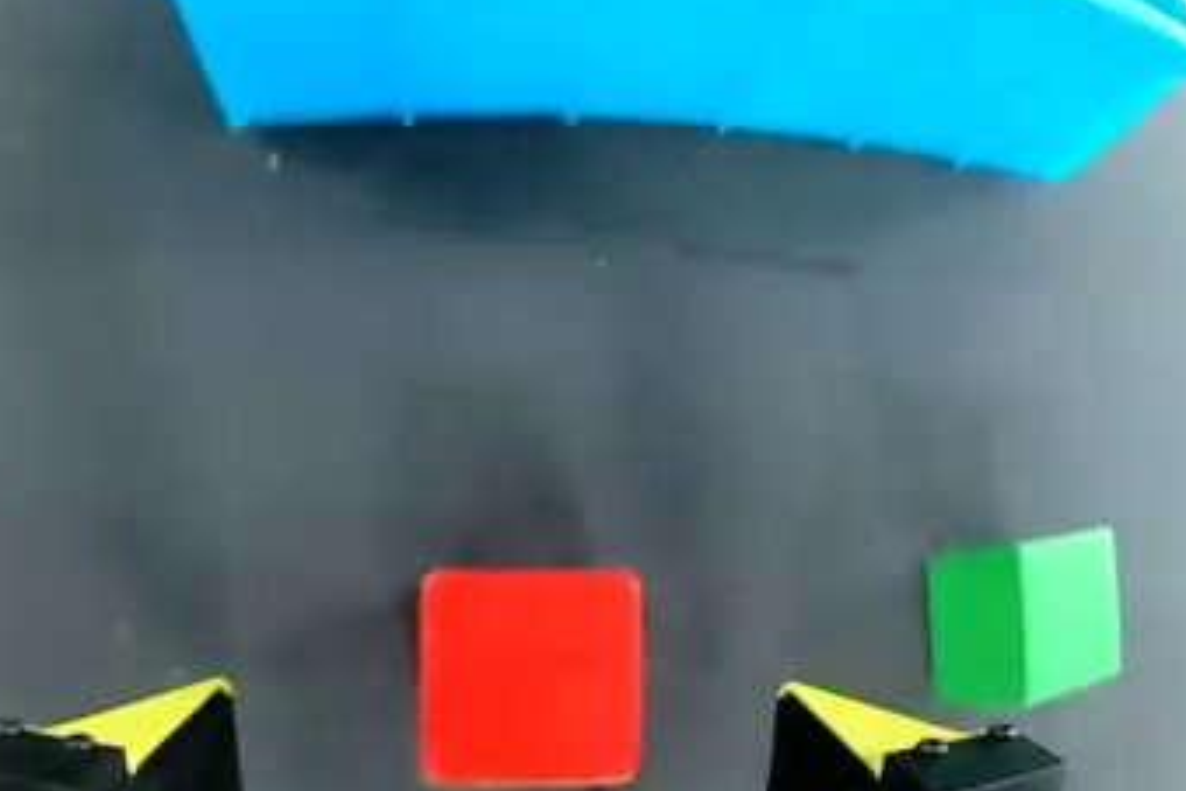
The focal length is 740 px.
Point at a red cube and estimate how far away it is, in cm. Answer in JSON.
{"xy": [530, 652], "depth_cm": 9.4}
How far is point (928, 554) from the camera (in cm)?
13.3
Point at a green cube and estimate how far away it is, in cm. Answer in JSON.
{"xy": [1026, 631], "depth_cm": 10.2}
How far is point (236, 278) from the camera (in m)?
0.134
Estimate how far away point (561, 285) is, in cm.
14.0
